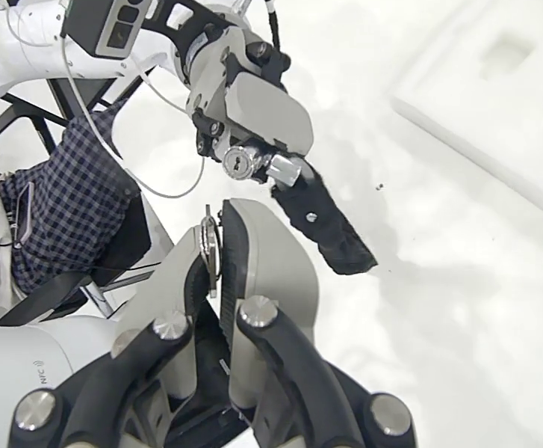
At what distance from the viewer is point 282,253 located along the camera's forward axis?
0.102 meters

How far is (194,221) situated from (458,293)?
0.382 metres

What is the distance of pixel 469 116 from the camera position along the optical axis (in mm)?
420

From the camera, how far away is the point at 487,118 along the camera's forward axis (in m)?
0.413

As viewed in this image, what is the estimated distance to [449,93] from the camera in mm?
432

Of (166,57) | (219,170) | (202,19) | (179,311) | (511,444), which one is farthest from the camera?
(219,170)

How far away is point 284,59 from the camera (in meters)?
0.236

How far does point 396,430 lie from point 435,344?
1.325ft

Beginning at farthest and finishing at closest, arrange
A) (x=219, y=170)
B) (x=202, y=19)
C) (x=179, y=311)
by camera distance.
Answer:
(x=219, y=170) → (x=202, y=19) → (x=179, y=311)

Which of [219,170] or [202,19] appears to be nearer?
[202,19]

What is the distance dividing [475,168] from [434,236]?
0.300ft

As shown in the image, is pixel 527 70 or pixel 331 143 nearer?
pixel 527 70

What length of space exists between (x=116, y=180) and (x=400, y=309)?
0.592 meters

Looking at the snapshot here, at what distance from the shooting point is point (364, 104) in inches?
19.80

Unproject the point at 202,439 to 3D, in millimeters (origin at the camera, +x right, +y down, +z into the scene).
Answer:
(-166, 516, 824)

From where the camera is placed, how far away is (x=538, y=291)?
15.65 inches

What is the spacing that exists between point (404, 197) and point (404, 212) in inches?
0.75

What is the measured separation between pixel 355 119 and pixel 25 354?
1.634 feet

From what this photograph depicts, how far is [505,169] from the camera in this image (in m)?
0.396

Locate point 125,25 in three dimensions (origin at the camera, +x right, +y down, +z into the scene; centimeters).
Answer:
(-9.4, -12.7, 21.7)

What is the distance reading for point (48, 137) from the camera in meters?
0.942

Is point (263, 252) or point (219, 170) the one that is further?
point (219, 170)

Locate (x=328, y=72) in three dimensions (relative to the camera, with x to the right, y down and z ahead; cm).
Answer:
(7.9, -21.9, 52.9)
